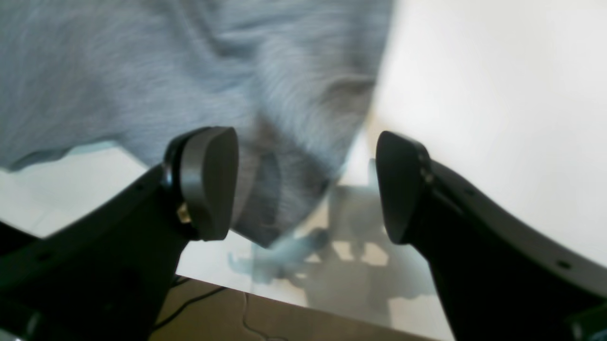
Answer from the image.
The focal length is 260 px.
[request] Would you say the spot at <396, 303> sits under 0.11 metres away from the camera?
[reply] Nope.
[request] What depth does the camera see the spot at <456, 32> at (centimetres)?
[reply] Approximately 16.2 centimetres.
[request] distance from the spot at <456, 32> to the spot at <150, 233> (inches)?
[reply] Straight line: 7.7 inches.
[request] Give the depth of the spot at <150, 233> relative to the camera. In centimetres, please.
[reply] It's about 7.0 centimetres away.
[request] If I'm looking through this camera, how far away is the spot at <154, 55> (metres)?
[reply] Depth: 0.203 metres.
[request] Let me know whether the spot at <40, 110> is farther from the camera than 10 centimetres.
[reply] Yep.
